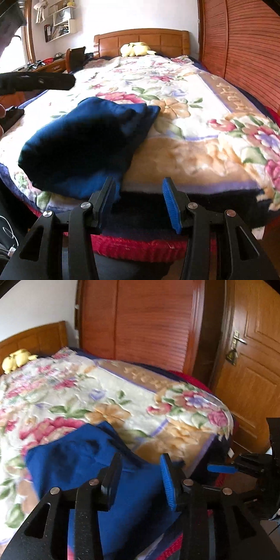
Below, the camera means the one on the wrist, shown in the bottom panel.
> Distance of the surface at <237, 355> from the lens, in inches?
30.5 inches, roughly.
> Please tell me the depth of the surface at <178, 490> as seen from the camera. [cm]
Roughly 7.1 centimetres from the viewpoint.
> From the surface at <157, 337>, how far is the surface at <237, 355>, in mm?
I get 685 millimetres.
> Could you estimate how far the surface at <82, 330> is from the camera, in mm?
The camera is 1206 millimetres from the surface at <82, 330>.
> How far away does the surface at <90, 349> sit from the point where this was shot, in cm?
It's roughly 124.7 centimetres from the lens.
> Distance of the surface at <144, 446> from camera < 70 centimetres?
Yes.
